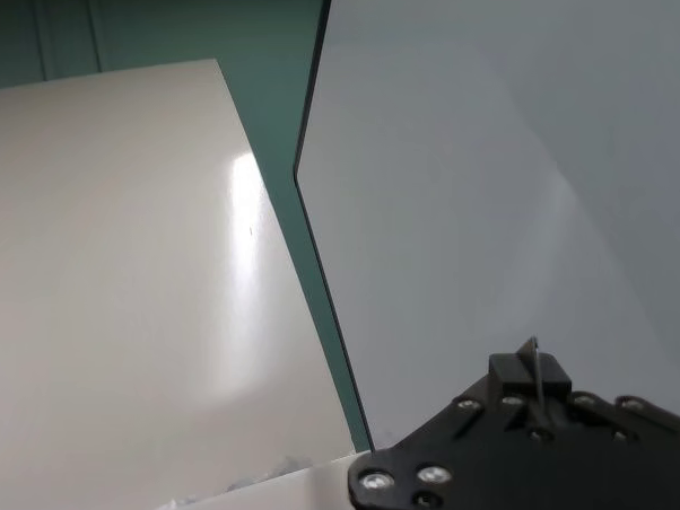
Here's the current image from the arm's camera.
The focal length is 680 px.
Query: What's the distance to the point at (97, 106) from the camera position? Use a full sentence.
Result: The camera sees the point at (97, 106) at a depth of 162.9 cm.
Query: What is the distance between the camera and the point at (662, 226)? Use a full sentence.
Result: From the lens, the point at (662, 226) is about 27.7 cm away.
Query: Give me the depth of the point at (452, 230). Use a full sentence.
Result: Looking through the camera, the point at (452, 230) is about 47.1 cm away.
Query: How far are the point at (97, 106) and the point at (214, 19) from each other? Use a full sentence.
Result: The straight-line distance between the point at (97, 106) and the point at (214, 19) is 47.5 cm.
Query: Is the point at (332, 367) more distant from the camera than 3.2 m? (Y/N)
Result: N
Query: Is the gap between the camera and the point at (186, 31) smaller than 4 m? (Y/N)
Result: Y
